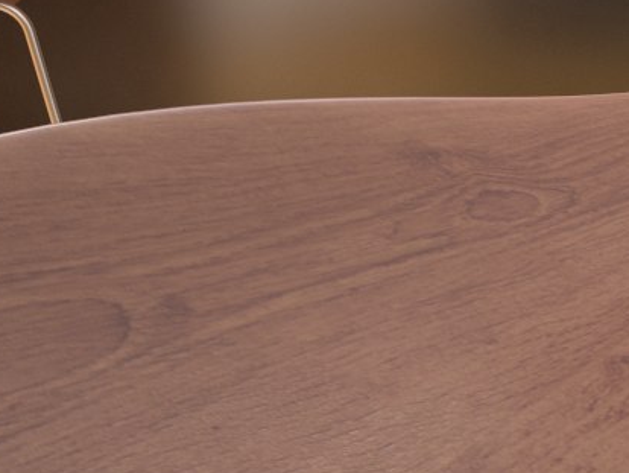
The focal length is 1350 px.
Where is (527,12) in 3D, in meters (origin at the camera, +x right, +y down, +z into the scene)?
(0.31, -0.32, 1.93)

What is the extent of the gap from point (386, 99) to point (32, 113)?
221cm

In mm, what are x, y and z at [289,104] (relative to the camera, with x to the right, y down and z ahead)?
(-4, -22, 225)

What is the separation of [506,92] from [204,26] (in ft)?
1.72

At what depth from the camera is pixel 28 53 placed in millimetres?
2360

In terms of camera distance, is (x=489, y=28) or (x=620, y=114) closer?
(x=620, y=114)

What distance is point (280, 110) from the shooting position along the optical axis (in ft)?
0.72

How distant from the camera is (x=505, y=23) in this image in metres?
1.95

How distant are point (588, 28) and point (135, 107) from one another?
796 mm

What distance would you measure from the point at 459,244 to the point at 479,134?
0.04 metres

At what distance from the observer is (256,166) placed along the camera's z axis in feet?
0.66

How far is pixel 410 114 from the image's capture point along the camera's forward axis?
24 cm

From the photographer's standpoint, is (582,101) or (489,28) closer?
(582,101)

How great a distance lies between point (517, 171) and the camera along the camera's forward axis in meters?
0.23

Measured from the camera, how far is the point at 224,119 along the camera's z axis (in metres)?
0.21

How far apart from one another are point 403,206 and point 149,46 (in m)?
2.07

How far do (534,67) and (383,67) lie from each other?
0.24 metres

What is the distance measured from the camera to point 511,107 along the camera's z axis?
0.82 feet

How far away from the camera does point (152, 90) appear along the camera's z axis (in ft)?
7.41

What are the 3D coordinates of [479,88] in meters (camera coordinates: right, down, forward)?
(0.25, -0.22, 1.99)
